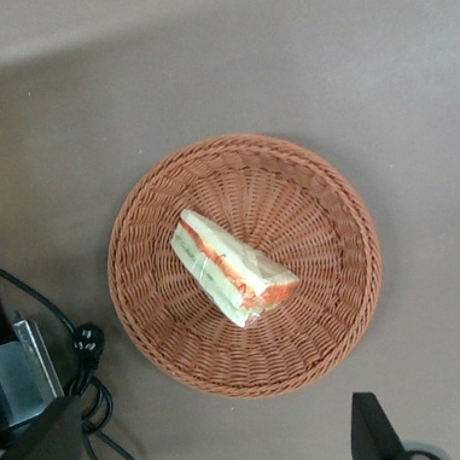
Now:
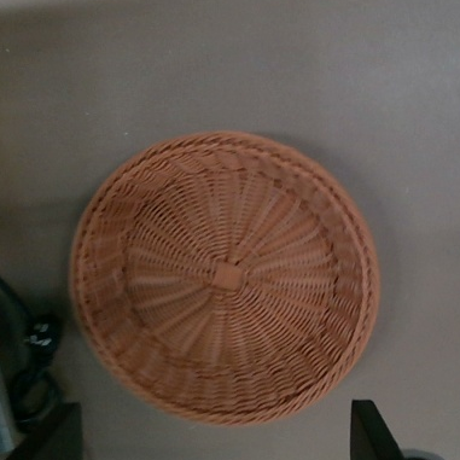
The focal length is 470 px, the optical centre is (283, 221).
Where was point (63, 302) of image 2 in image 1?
[103, 309]
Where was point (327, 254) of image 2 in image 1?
[330, 231]
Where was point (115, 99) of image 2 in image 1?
[127, 123]
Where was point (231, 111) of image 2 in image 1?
[229, 119]
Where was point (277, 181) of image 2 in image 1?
[277, 174]
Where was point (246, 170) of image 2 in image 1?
[250, 168]
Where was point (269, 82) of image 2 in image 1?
[259, 89]
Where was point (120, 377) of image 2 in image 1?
[163, 365]
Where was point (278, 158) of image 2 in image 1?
[277, 151]
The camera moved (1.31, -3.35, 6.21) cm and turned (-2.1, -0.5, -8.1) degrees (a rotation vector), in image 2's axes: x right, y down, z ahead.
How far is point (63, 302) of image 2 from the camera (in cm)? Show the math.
Match in image 1: (103, 309)
Lens distortion: small
With the camera's turn undone = (103, 309) rotated by (2.1, 0.5, 8.1) degrees = (99, 265)
Shift in y = 265 - 302 = -37 px
Pixels from centre = 265 - 221 = 44 px
Depth = (focal length * move down - pixels from centre * move ahead) / shift = (470 * (-3.35) - 44 * 6.21) / (-37) = (-1574.5 - 273.24) / (-37) = -1847.74 / (-37) = 49.9 cm
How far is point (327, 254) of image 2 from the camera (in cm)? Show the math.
Match in image 1: (330, 231)
Lens distortion: small
With the camera's turn undone = (330, 231) rotated by (2.1, 0.5, 8.1) degrees = (333, 221)
Shift in y = 221 - 254 = -33 px
Pixels from centre = 221 - 221 = 0 px
Depth = (focal length * move down - pixels from centre * move ahead) / shift = (470 * (-3.35) - 0 * 6.21) / (-33) = (-1574.5 - 0) / (-33) = -1574.5 / (-33) = 47.7 cm
